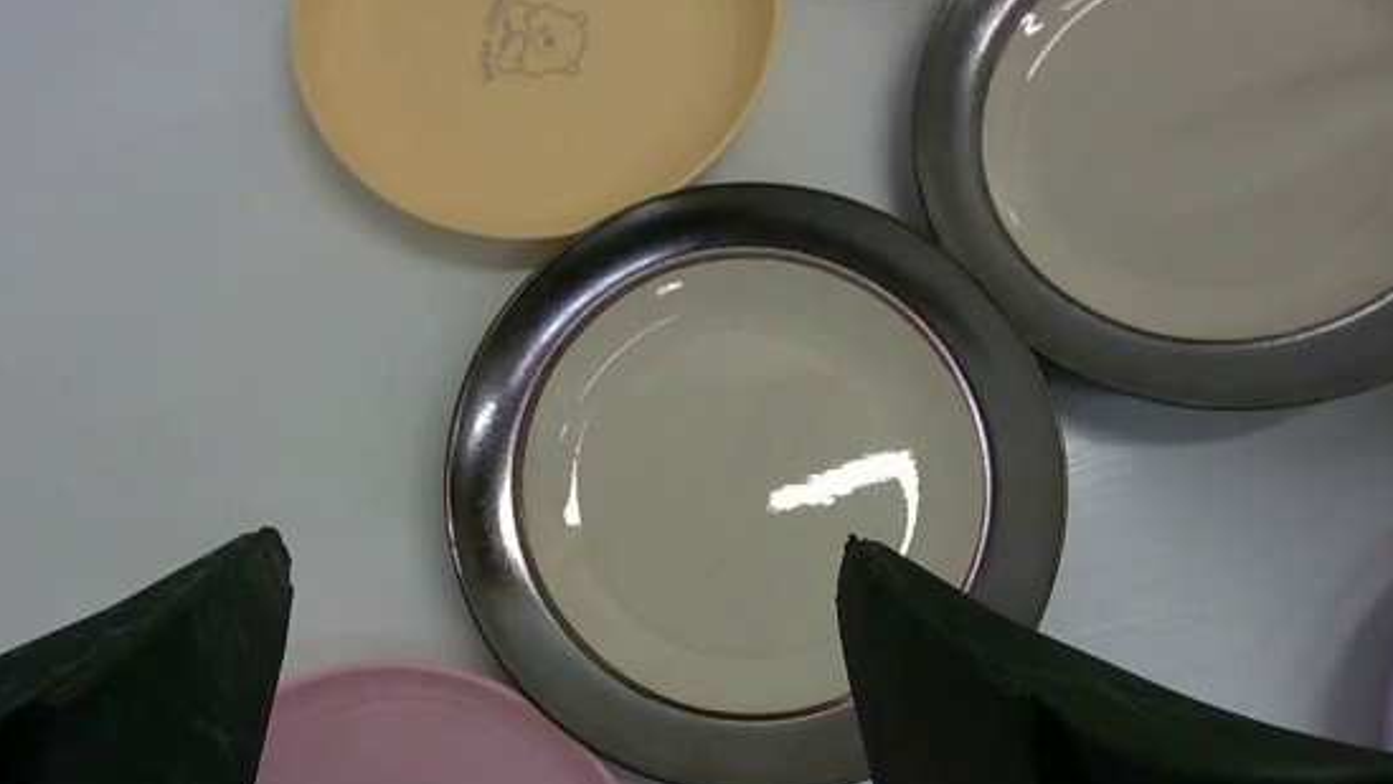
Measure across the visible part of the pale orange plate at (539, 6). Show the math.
Real size ≈ 20.0 cm
Edge pixels: (295, 32), (777, 32)
Size in the image = 777 - 295 = 482 px
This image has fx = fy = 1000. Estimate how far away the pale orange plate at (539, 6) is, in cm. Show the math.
Distance from the camera = focal length × real size / size in the image = 1000 × 20.0 / 482 = 41.5 cm
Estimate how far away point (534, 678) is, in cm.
36.3
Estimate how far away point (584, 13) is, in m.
0.42
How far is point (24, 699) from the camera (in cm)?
8.4
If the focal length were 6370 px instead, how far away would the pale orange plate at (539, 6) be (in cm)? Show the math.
Distance from the camera = focal length × real size / size in the image = 6370 × 20.0 / 482 = 264.3 cm
